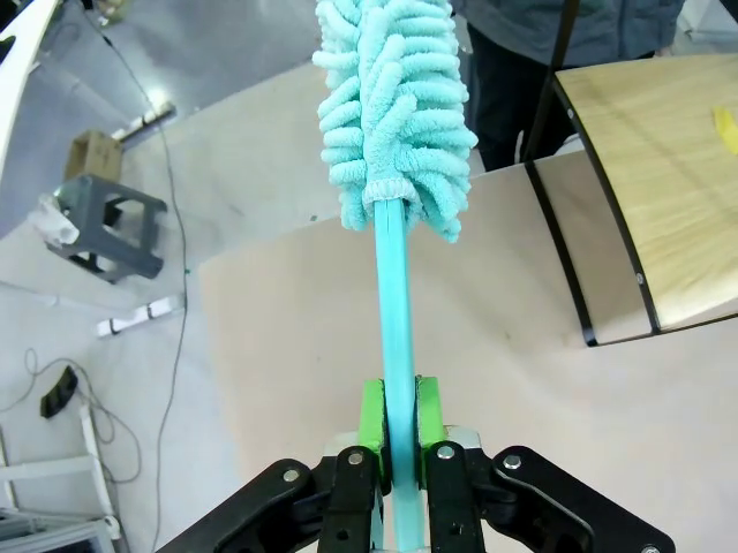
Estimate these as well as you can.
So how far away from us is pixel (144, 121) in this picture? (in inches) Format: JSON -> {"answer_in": 67.3}
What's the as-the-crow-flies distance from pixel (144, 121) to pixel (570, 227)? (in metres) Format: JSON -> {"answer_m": 1.992}
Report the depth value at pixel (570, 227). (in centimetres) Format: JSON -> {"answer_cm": 40.2}
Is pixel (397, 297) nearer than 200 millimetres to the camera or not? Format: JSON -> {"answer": true}
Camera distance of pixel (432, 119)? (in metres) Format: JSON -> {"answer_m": 0.125}
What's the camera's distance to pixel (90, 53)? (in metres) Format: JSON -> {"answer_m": 2.030}
